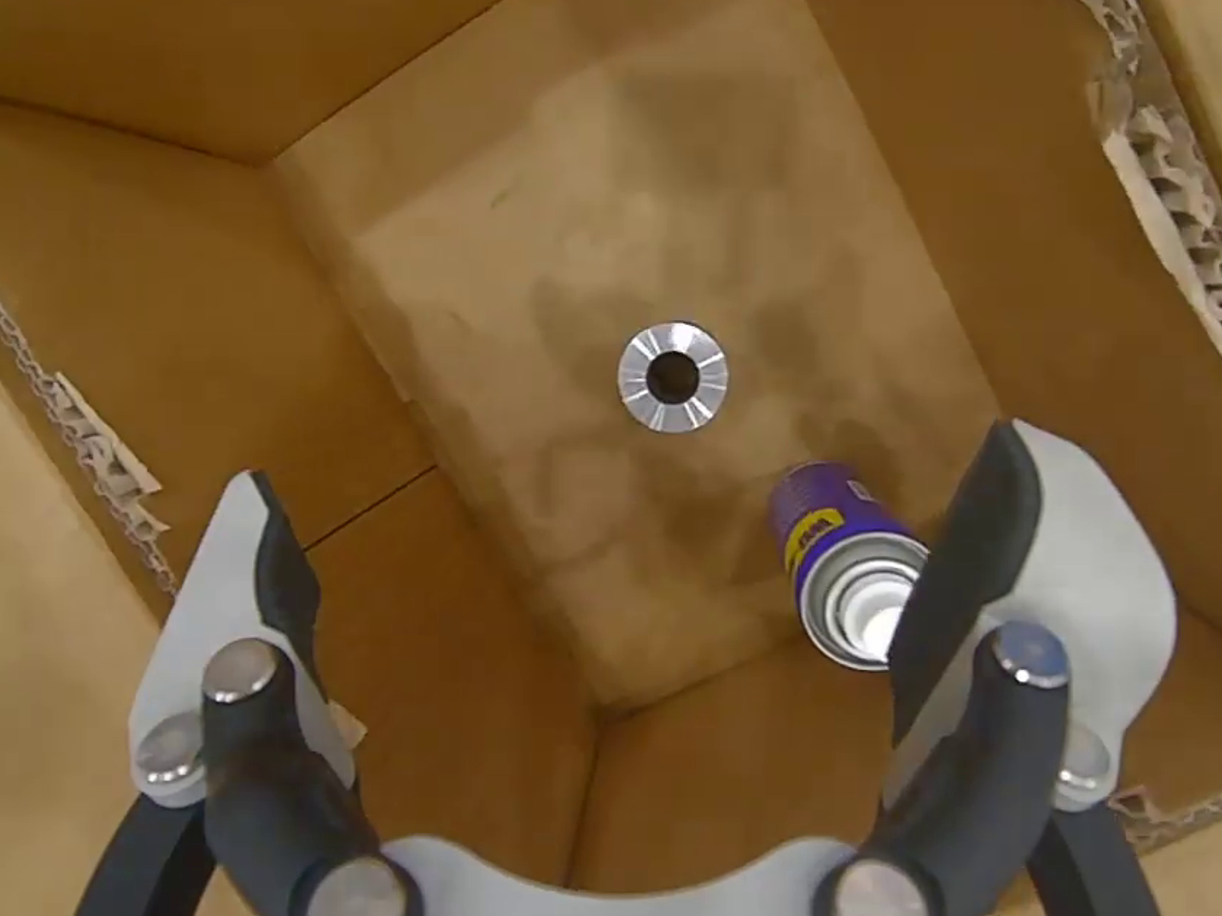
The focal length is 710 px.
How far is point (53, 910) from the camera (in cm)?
16.0
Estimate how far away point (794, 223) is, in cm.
28.1
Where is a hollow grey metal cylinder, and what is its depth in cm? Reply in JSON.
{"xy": [675, 372], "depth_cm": 26.6}
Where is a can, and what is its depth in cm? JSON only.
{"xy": [849, 559], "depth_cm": 20.1}
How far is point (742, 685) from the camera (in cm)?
29.0
